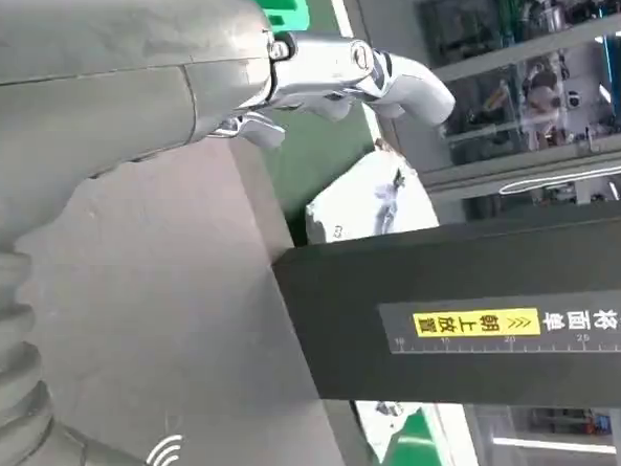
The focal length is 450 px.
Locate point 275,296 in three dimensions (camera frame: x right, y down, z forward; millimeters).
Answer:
(-30, 57, 404)

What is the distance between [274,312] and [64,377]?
0.625 ft

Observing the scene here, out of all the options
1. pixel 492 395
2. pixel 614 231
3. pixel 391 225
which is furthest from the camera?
pixel 391 225

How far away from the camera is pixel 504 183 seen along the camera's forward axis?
8.566ft

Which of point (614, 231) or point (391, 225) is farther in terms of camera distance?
point (391, 225)

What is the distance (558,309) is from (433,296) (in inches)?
3.42

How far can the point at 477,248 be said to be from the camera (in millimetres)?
308

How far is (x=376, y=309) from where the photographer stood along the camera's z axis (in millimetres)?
366

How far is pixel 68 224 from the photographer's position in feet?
0.814

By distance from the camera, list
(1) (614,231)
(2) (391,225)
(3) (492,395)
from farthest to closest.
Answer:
(2) (391,225) → (3) (492,395) → (1) (614,231)

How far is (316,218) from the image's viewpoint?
473mm

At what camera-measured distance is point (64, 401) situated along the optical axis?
0.231 metres

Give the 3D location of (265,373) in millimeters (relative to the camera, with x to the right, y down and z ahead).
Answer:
(-37, 117, 375)

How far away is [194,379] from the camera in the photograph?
308mm

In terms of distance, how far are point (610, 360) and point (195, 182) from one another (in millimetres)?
318

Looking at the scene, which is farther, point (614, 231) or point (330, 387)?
point (330, 387)

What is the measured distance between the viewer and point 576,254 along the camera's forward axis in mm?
276

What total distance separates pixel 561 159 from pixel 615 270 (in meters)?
2.559

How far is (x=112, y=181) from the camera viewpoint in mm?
277

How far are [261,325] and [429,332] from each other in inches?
5.48

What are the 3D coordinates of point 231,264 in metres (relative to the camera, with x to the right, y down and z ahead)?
(-0.062, 0.025, 0.361)

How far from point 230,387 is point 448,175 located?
8.725 feet
